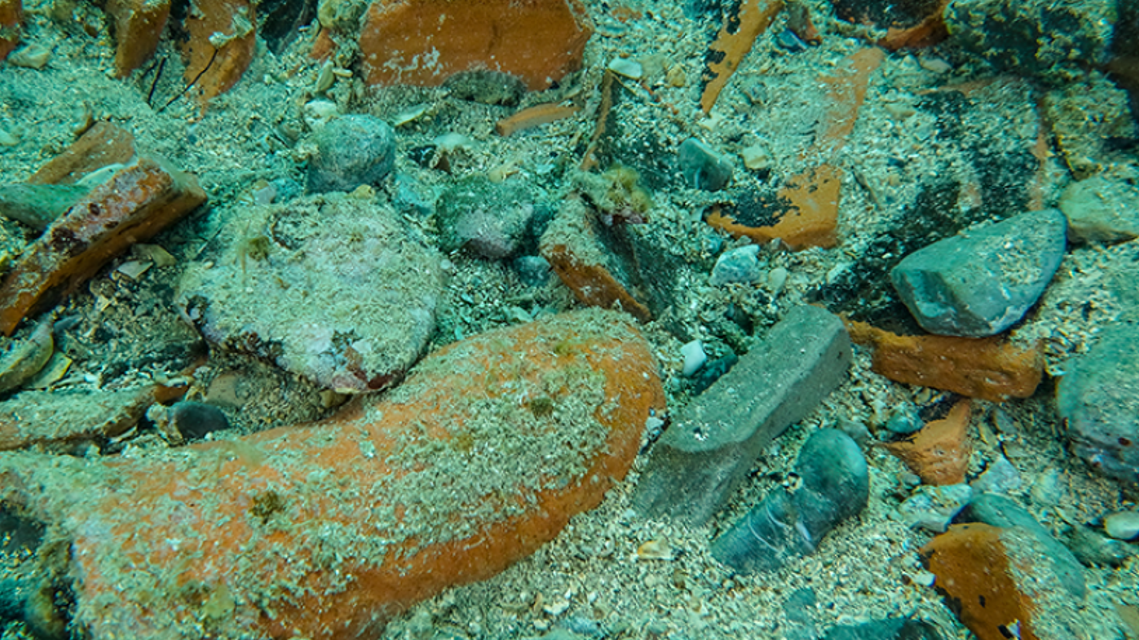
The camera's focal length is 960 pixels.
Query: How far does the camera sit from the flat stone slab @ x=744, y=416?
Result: 40 centimeters
